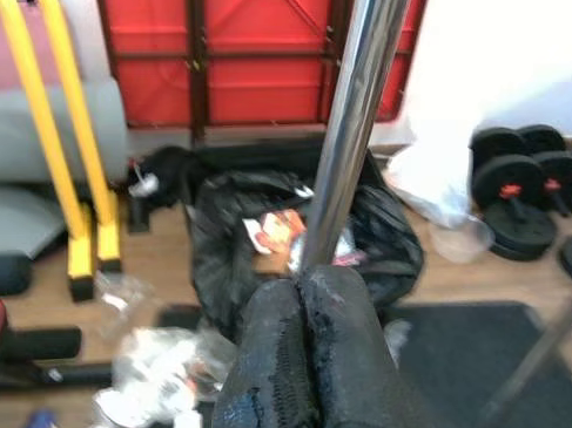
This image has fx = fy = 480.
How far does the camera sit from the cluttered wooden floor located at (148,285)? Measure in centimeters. 119.2 centimeters from the camera.
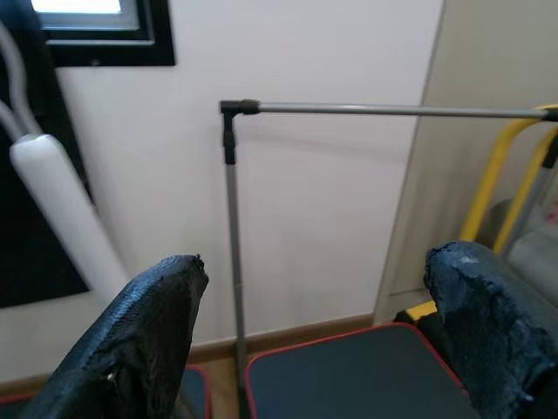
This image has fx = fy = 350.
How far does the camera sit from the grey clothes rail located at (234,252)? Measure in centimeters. 73.5 centimeters from the camera.
